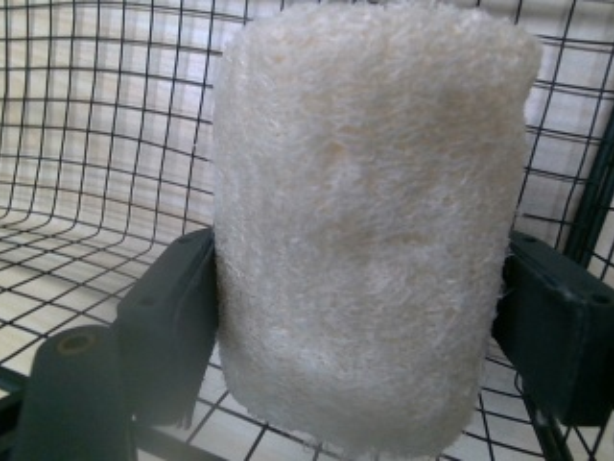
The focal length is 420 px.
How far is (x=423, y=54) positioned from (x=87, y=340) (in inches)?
2.57

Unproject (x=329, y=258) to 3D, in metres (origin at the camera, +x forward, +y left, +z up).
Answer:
(0.068, -0.004, -0.005)

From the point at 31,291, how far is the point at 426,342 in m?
0.200

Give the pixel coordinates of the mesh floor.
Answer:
(52, 145)

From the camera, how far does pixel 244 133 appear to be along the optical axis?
0.218ft

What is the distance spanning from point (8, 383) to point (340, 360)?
7.3cm

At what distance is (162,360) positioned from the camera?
0.221 feet

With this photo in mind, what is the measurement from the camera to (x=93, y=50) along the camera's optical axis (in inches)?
6.71

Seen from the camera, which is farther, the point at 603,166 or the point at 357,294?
the point at 603,166

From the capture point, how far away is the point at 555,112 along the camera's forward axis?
0.123 m

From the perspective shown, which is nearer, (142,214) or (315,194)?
(315,194)

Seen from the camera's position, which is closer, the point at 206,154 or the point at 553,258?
the point at 553,258

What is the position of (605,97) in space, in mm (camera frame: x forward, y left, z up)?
(118, -86, 39)

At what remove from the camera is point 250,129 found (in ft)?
0.215

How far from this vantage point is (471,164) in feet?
0.209

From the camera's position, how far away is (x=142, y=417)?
0.232 feet

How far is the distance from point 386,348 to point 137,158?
0.138m

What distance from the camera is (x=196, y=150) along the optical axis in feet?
0.531
